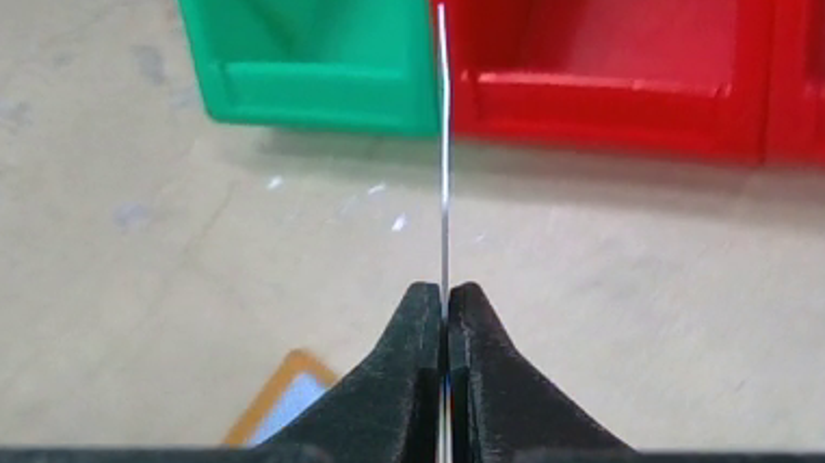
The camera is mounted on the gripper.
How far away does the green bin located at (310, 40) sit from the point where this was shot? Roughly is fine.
Looking through the camera, the green bin is about 17in away.
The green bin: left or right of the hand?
To grasp the green bin, the jaws have to slide left.
